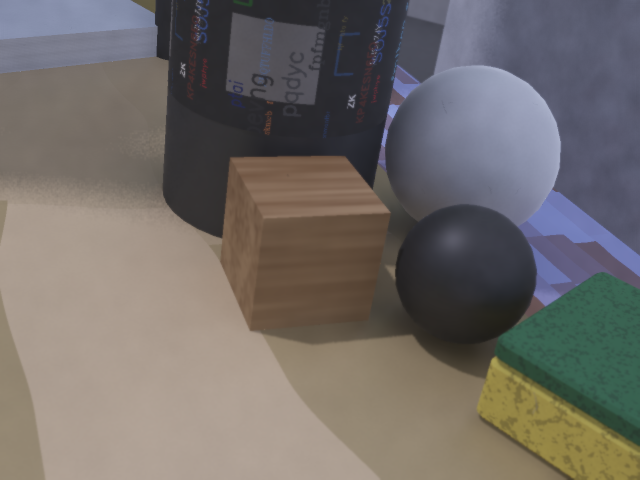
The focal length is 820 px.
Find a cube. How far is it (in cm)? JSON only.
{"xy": [301, 240], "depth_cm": 22.1}
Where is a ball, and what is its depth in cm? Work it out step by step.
Location: (465, 274)
Edges: (395, 274), (536, 274)
Apparent size = 536 − 395 = 141 px
Real size ≈ 3.8 cm
Distance = focal length × real size / apparent size = 820 × 3.8 / 141 = 22.1 cm
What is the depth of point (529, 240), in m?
0.306
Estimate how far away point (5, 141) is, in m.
0.312
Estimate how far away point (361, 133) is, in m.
0.264
